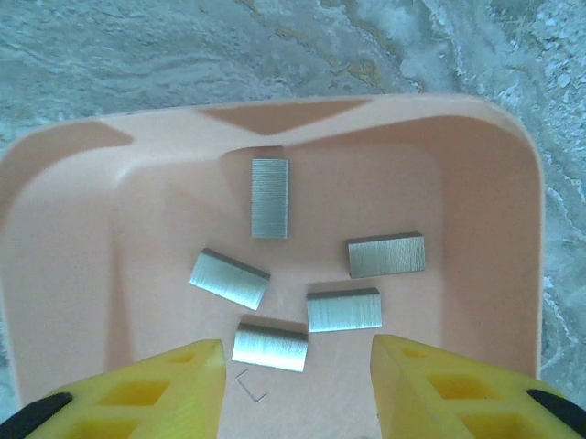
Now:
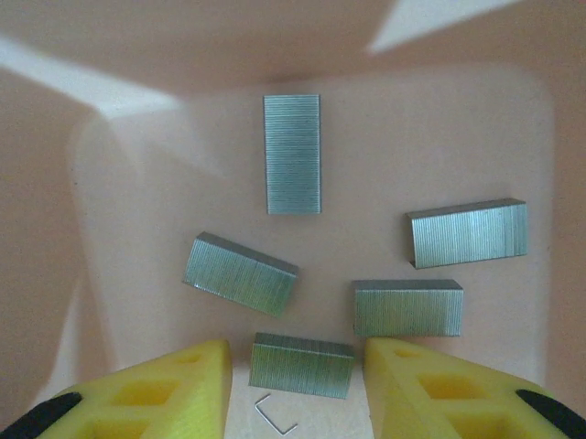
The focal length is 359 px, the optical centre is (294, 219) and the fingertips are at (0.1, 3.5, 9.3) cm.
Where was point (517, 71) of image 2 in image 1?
[420, 152]
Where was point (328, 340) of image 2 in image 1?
[290, 329]
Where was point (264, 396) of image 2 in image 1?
[243, 371]
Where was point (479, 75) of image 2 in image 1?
[396, 153]
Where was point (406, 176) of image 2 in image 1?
[346, 214]
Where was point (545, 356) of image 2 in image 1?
[441, 341]
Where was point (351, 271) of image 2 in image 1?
[306, 278]
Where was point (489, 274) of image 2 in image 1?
[400, 283]
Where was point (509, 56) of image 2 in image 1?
[415, 142]
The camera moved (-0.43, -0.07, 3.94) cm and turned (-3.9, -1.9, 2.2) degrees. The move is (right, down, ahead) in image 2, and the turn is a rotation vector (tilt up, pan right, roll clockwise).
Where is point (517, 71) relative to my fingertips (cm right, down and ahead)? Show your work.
In image 1: (420, 152)
Lens distortion: small
Corrected for the turn = (420, 152) rotated by (3.9, 1.9, -2.2) degrees = (432, 120)
Parallax in x = 432 - 517 = -85 px
Pixels from centre = 432 - 294 = 138 px
Depth = (focal length * move right - pixels from centre * move ahead) / parallax = (359 * (-0.43) - 138 * 3.94) / (-85) = (-154.37 - 543.72) / (-85) = -698.09 / (-85) = 8.2 cm
Right of the camera = (x - centre x) * depth / focal length = (517 - 294) * 8.2 / 359 = 5.1 cm
Down from the camera = (y - centre y) * depth / focal length = (71 - 219) * 8.2 / 359 = -3.4 cm
From the fingertips = (right, down, depth) - fingertips = (5.1, -3.4, 8.2) - (0.1, 3.5, 9.3) = (5.0, -6.9, -1.1) cm
Would the fingertips close on that exact spot? no
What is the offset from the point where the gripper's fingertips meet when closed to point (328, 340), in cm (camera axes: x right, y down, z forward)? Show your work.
In image 1: (290, 329)
Lens distortion: small
Corrected for the turn = (290, 329) rotated by (3.9, 1.9, -2.2) degrees = (306, 303)
Parallax in y = 303 - 340 = -37 px
Pixels from centre = 303 - 219 = 84 px
Depth = (focal length * move down - pixels from centre * move ahead) / parallax = (359 * (-0.07) - 84 * 3.94) / (-37) = (-25.13 - 330.96) / (-37) = -356.09 / (-37) = 9.6 cm
Right of the camera = (x - centre x) * depth / focal length = (328 - 294) * 9.6 / 359 = 0.9 cm
Down from the camera = (y - centre y) * depth / focal length = (340 - 219) * 9.6 / 359 = 3.2 cm
From the fingertips = (right, down, depth) - fingertips = (0.9, 3.2, 9.6) - (0.1, 3.5, 9.3) = (0.8, -0.3, 0.3) cm
Would the fingertips close on that exact spot? yes
